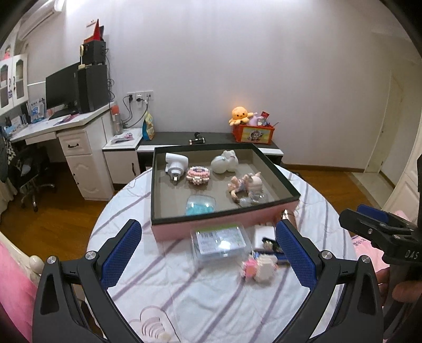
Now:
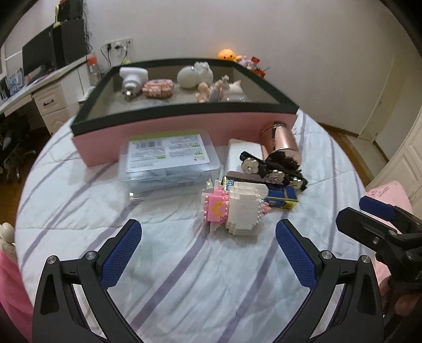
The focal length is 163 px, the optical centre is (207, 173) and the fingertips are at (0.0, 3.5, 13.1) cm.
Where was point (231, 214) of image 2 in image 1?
[258, 272]
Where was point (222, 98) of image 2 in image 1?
[247, 190]
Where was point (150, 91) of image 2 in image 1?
[194, 181]
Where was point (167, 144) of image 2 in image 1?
[220, 235]
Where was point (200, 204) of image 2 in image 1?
[240, 268]
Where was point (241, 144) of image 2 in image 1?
[262, 228]
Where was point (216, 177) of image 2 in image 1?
[248, 252]
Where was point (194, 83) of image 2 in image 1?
[225, 170]
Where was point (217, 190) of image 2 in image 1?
[250, 260]
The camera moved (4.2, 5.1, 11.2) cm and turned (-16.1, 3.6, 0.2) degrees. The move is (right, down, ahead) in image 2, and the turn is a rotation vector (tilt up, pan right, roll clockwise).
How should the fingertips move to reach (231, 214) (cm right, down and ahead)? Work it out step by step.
In image 1: (258, 272)
Lens distortion: too large to triangulate
Depth by eye ≈ 11.8 cm
Right of the camera = (x - centre x) × depth / focal length = (231 - 207) × 11.8 / 163 = 1.7 cm
Down from the camera = (y - centre y) × depth / focal length = (214 - 173) × 11.8 / 163 = 3.0 cm
Offset = (right, down, depth) - fingertips = (1.7, 3.0, 11.8) - (0.0, 3.5, 13.1) = (1.7, -0.5, -1.3) cm
Between the fingers? yes
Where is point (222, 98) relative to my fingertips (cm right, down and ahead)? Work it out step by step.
In image 1: (247, 190)
Lens distortion: too large to triangulate
Depth by eye ≈ 23.5 cm
Right of the camera ≈ 2.3 cm
Down from the camera ≈ -11.7 cm
Offset = (right, down, depth) - fingertips = (2.3, -11.7, 23.5) - (0.0, 3.5, 13.1) = (2.3, -15.2, 10.4) cm
Between the fingers? no
